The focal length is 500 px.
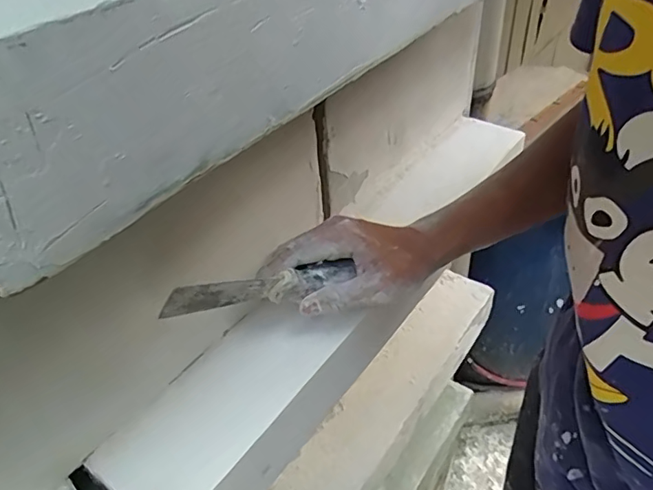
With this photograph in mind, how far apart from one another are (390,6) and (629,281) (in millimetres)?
218

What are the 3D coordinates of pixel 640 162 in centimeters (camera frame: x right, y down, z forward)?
(17.3, -4.6, 28.4)

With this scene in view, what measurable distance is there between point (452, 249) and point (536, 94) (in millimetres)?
1146

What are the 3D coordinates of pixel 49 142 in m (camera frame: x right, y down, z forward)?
(-0.091, -0.034, 0.160)

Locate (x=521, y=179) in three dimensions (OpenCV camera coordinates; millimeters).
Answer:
(172, -58, 451)

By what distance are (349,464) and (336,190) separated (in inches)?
13.79

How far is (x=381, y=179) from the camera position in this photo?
557 millimetres

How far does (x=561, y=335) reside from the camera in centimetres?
51.5

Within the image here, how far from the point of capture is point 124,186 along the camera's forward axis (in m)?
0.189

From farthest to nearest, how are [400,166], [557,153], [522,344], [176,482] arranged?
[522,344]
[400,166]
[557,153]
[176,482]

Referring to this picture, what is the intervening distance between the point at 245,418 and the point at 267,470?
0.160 feet

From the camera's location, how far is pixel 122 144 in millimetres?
182

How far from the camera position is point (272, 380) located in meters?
0.386

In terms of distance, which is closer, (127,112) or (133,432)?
(127,112)

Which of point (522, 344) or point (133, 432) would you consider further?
point (522, 344)

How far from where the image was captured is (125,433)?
34.6cm

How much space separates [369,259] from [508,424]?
1.338 m

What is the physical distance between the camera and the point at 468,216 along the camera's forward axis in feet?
1.429

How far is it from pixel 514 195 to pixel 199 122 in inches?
12.58

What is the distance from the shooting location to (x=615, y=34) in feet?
0.921

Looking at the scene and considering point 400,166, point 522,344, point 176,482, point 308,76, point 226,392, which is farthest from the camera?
point 522,344

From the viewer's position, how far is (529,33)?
186.7cm

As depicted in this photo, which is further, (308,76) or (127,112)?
(308,76)
